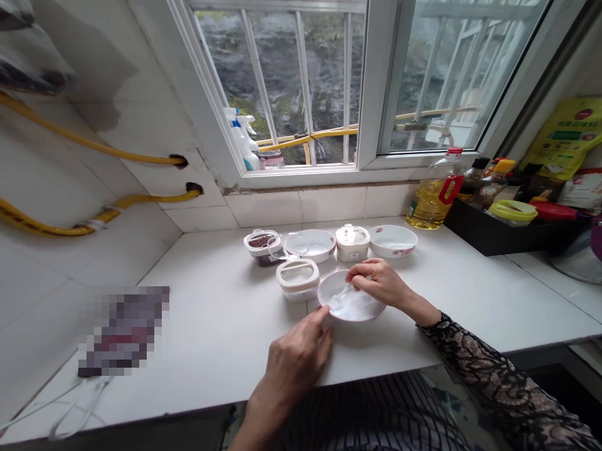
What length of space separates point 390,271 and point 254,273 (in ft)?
1.026

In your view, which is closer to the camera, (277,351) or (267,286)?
(277,351)

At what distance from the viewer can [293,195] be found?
57.0 centimetres

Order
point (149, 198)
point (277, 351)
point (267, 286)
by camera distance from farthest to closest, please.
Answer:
point (149, 198), point (267, 286), point (277, 351)

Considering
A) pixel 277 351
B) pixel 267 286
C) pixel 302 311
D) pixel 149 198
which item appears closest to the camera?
pixel 277 351

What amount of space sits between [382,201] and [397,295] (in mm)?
420

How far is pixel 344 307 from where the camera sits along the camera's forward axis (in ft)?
1.095

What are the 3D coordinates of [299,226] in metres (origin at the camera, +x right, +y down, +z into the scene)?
(0.000, 0.004, 0.650)

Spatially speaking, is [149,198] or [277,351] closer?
[277,351]

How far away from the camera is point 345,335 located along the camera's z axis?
1.046ft

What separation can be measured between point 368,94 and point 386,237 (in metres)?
0.435

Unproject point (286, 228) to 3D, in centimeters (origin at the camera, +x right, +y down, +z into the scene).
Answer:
(-4.3, 1.5, 66.1)

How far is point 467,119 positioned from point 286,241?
4.446 feet

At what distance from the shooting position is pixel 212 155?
52.2 cm

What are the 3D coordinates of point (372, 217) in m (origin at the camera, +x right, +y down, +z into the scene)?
(0.238, -0.035, 0.629)

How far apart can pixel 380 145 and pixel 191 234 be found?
2.178ft

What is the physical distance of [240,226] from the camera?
26.06 inches

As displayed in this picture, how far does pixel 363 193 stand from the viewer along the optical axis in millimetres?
562

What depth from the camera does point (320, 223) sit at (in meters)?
0.641

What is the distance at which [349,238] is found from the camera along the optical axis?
41.9 centimetres

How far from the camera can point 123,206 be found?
1.602 feet

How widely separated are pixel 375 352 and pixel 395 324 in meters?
0.067
